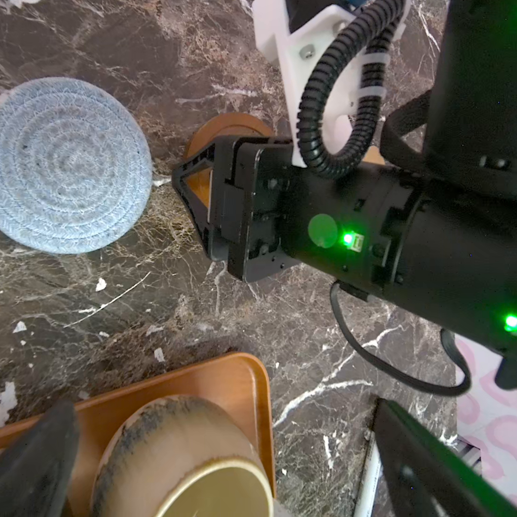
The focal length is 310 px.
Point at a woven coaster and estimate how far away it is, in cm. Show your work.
Position in the image: (60, 162)
Endpoints: (38, 249), (85, 82)
Size in the image = √((85 - 38)² + (249 - 82)²) = 173 px
Physical size ≈ 10.7 cm
Distance = focal length × physical size / size in the image = 310 × 10.7 / 173 = 19.2 cm
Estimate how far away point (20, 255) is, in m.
0.196
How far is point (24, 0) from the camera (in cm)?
19.6
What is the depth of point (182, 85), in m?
0.251
